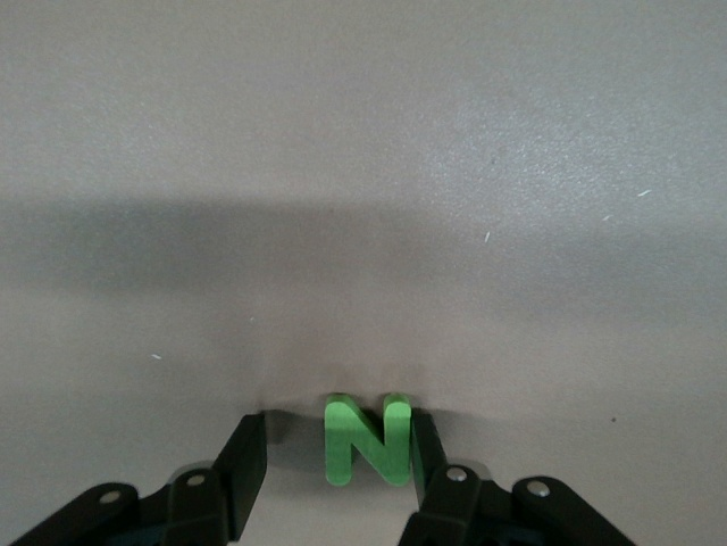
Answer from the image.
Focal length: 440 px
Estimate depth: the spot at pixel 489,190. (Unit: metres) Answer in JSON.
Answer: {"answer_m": 0.144}
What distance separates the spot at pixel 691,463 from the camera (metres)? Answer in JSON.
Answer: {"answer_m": 0.159}
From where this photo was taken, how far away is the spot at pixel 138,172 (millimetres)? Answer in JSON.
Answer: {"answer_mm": 144}
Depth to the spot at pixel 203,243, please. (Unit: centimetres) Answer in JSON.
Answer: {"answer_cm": 14.7}
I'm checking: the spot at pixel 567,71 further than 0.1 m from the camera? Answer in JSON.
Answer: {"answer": true}
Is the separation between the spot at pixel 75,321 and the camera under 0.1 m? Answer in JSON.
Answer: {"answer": false}
